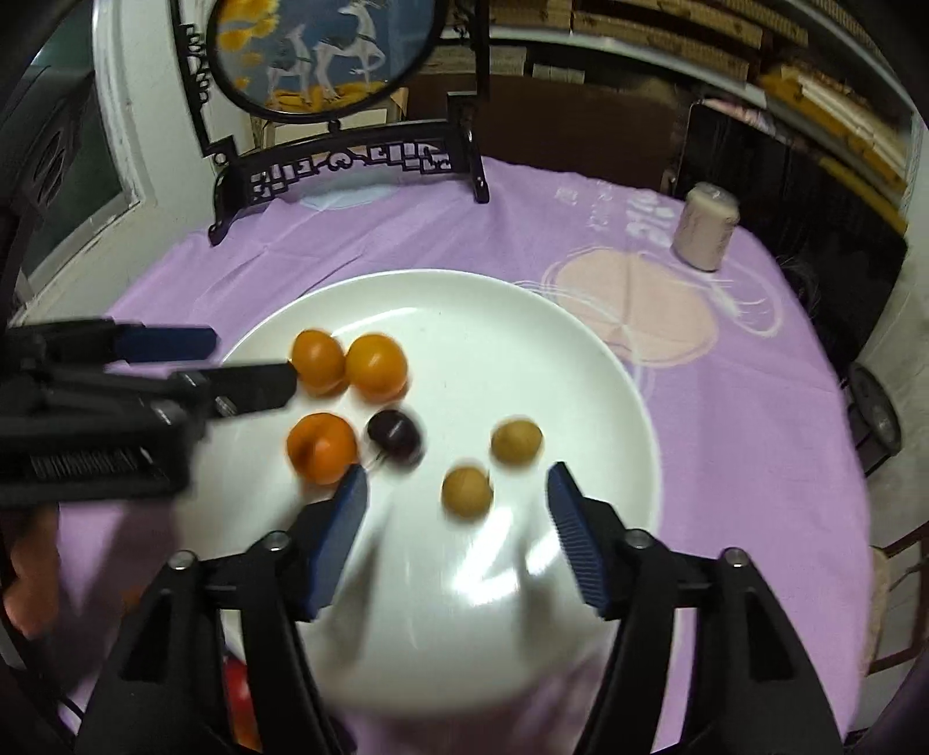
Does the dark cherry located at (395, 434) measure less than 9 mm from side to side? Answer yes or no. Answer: no
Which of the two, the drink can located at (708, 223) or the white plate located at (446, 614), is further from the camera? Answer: drink can
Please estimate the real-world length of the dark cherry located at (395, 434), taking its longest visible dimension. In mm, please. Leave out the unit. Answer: 31
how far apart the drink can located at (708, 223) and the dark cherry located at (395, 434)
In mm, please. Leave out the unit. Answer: 367
